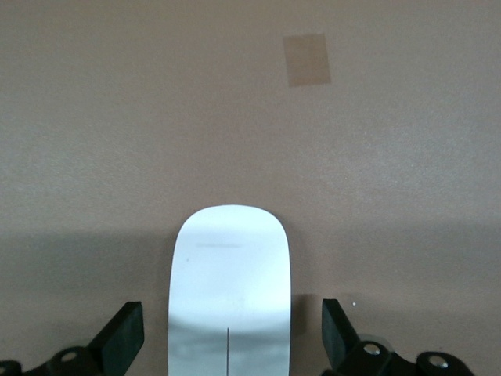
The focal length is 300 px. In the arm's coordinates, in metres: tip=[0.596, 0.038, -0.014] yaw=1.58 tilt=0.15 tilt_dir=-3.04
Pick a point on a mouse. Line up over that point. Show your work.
Mouse: at (230, 290)
Where the gripper would land: (233, 306)
Offset right in the image ≈ 0.000 m
Offset up in the image ≈ 0.014 m
Image right, in the arm's axes = (cos(yaw), sin(yaw)) = (cos(1.58), sin(1.58)) = (-0.009, 1.000)
Image up, in the arm's axes = (-sin(yaw), cos(yaw)) = (-1.000, -0.009)
Move = offset right * image right + offset up * image up = 0.000 * (-0.009, 1.000) + 0.014 * (-1.000, -0.009) = (-0.014, 0.000) m
Goal = tip + move = (0.596, 0.038) + (-0.014, 0.000) = (0.582, 0.038) m
Distance to move = sqrt((-0.014)^2 + 0.000^2) = 0.014 m
Already lined up (within 0.02 m)? 0.014 < 0.02, so yes
